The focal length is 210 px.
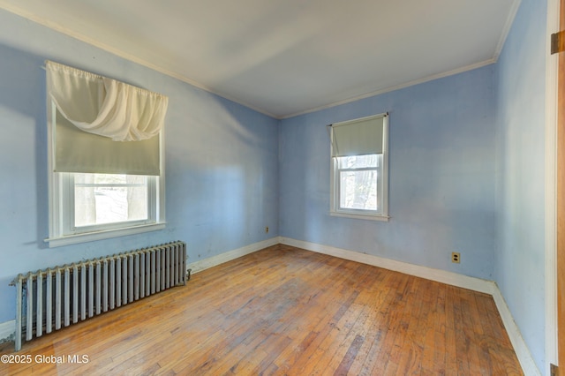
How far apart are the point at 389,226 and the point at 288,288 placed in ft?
5.67

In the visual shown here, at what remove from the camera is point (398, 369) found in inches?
55.8

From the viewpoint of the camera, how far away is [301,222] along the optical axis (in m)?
4.07

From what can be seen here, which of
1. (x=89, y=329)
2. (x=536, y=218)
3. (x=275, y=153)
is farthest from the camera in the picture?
(x=275, y=153)

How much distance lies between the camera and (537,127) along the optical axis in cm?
127

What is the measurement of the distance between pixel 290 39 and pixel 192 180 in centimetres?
211

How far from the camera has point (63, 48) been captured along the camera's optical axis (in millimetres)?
1921

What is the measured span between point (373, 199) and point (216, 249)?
256 centimetres

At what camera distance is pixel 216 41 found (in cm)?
208

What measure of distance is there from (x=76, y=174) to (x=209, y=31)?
1889 mm

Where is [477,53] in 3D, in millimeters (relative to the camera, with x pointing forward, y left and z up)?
(2248, -2113, 1461)

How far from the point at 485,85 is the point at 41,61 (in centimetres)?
452

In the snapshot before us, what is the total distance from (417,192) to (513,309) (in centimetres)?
148

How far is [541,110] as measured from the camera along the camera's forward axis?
1.21 m

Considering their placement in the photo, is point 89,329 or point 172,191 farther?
point 172,191

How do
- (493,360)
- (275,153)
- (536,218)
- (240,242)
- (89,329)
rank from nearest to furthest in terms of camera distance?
1. (536,218)
2. (493,360)
3. (89,329)
4. (240,242)
5. (275,153)

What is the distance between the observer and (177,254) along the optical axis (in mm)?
2543

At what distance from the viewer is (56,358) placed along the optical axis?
4.91 ft

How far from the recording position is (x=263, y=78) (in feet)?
9.26

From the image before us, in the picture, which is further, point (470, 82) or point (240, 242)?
point (240, 242)

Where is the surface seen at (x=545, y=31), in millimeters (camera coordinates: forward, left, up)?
(1180, -1496, 893)

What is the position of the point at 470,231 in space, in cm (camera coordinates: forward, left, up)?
(249, -225, -53)

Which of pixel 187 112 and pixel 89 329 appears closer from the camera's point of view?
pixel 89 329
